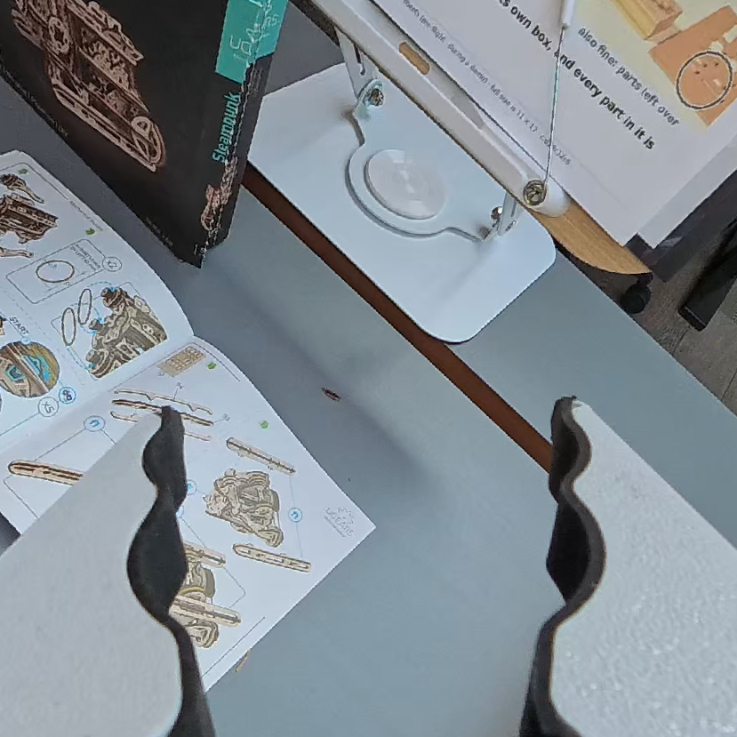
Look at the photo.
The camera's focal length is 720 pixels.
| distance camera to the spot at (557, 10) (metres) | 0.356 |
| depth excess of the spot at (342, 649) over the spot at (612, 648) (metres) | 0.272 |
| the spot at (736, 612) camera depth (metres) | 0.081 |
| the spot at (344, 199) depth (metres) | 0.518 |
